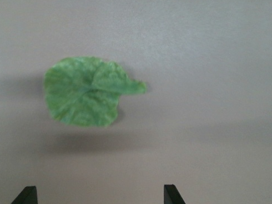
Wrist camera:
Q1. How should the jaws travel relative to themselves to get to the lettuce seen at (83, 94)?
A1. left: 3.5 cm, up: 6.3 cm, forward: 17.0 cm

